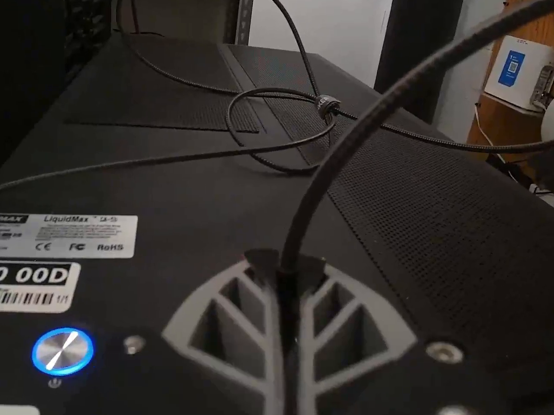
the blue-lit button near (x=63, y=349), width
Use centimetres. roughly 1.8 centimetres
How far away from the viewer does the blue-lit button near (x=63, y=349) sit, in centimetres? roughly 11.4 centimetres
